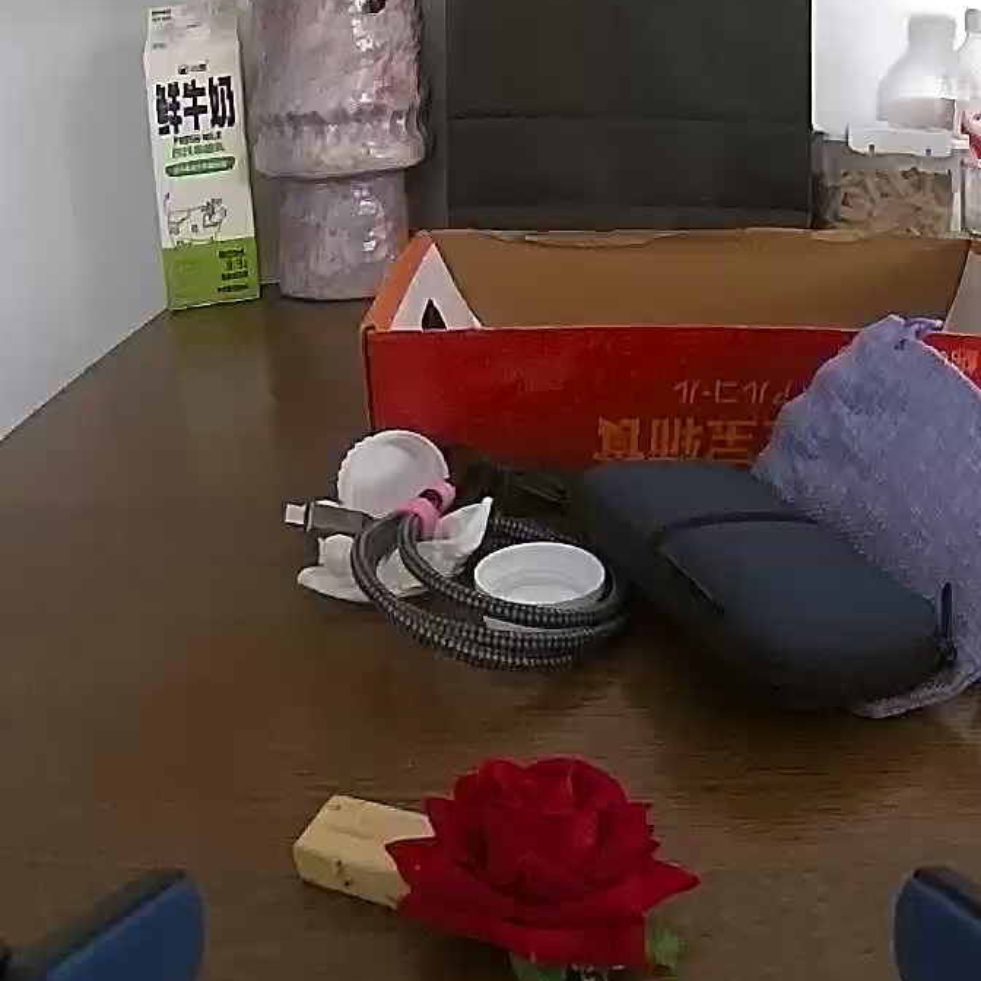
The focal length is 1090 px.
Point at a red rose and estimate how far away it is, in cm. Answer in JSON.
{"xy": [540, 860], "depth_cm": 21.2}
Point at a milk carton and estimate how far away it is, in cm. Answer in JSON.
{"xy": [191, 44], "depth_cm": 68.7}
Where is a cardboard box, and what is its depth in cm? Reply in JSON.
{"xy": [516, 346], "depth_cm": 40.0}
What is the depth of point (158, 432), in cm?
53.2
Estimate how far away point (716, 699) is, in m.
0.314
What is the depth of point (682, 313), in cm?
62.0
